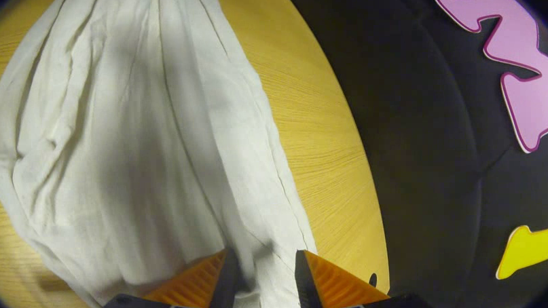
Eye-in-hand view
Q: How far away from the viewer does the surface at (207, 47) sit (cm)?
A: 18.8 cm.
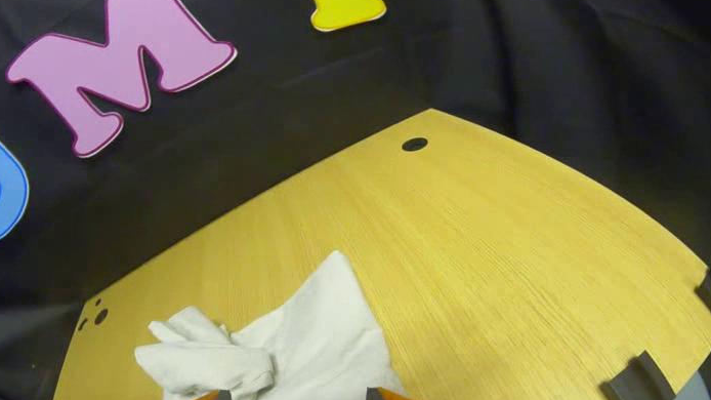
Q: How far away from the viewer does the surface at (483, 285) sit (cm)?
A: 32.8 cm.
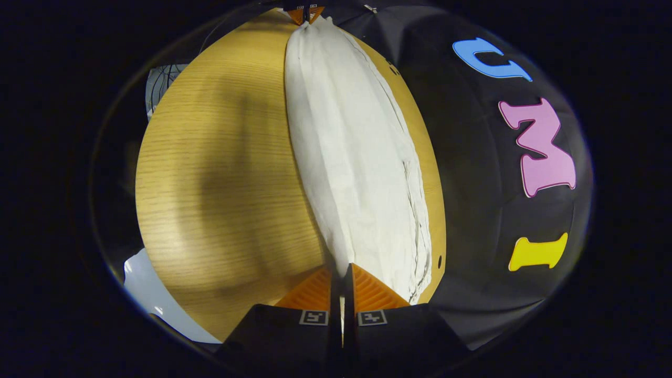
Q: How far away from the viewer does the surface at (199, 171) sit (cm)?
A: 8.0 cm.
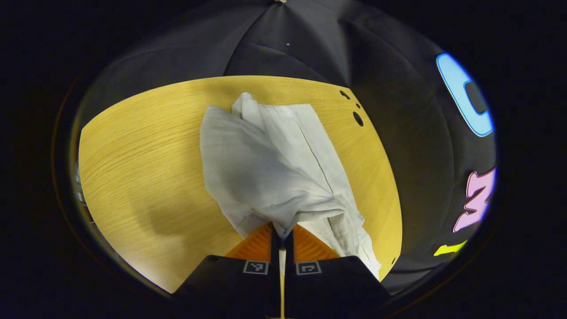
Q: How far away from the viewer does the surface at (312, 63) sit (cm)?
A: 34.8 cm.
